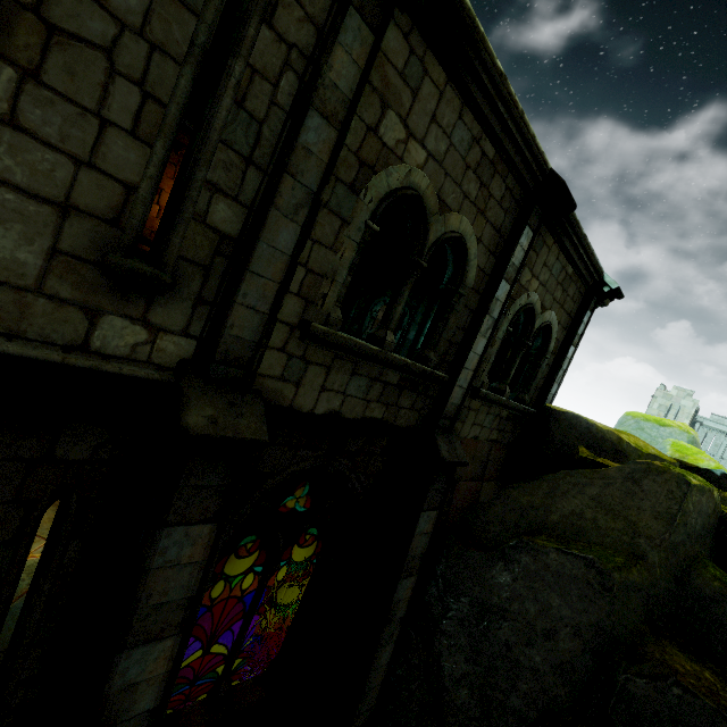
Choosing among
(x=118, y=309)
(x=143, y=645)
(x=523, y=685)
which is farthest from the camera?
(x=523, y=685)

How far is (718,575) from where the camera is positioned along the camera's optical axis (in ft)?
17.0

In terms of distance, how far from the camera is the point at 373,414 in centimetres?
491

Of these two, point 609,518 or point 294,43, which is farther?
point 609,518

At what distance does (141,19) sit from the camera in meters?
2.36

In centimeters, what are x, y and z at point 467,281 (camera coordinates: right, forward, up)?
(151, 529, 120)

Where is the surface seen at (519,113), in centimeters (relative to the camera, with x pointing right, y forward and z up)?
(192, 446, 307)

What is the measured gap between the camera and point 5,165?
2.19 m

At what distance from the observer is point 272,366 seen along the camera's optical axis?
3.66m

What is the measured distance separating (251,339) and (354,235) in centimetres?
151

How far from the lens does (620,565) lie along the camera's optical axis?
5.22m

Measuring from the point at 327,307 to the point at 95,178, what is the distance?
2.11 metres

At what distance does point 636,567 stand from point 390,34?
7.26m

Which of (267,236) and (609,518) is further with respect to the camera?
(609,518)

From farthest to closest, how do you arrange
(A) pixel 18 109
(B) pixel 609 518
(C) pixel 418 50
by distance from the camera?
(B) pixel 609 518 → (C) pixel 418 50 → (A) pixel 18 109

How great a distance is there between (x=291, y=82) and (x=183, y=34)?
2.75ft

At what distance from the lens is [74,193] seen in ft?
7.94

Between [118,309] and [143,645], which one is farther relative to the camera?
[143,645]

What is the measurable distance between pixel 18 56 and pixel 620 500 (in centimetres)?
829

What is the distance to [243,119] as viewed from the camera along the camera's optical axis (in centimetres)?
292

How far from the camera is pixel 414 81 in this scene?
3654 mm

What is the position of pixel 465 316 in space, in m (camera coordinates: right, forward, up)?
(1.56, 5.56, 0.72)

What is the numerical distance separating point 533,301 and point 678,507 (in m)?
3.93
